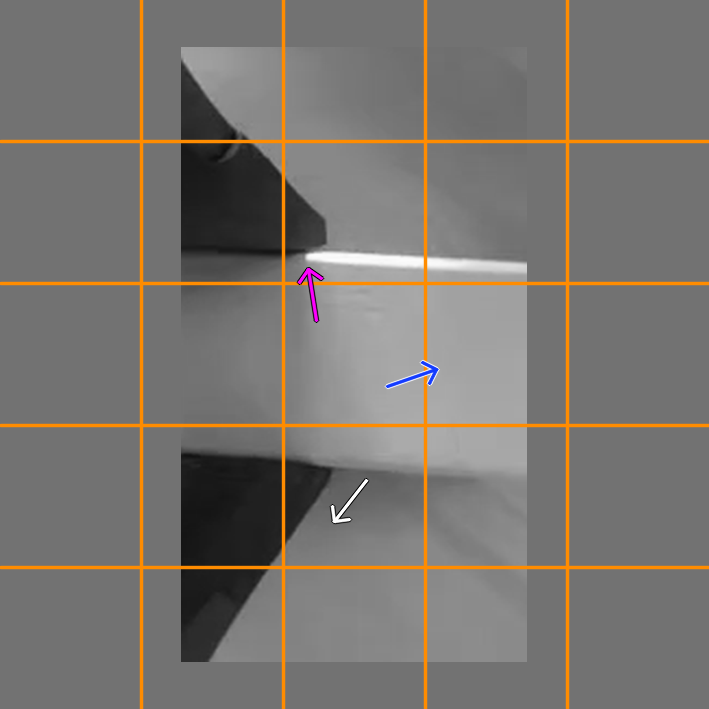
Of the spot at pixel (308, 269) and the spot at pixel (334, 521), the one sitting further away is the spot at pixel (334, 521).
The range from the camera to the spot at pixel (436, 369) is 9 cm.
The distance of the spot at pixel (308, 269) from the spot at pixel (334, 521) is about 5 cm.
